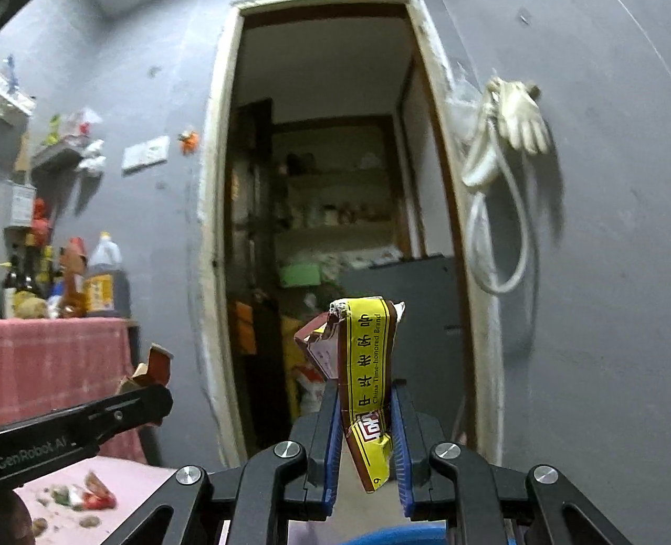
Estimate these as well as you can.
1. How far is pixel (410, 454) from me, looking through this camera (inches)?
I'd say 3 inches.
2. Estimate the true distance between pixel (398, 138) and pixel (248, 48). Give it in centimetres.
About 118 centimetres.
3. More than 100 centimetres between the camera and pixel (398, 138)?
yes
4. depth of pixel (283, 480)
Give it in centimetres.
7 centimetres from the camera.
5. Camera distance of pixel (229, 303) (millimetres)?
867 millimetres.
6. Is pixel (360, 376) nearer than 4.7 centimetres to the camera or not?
no
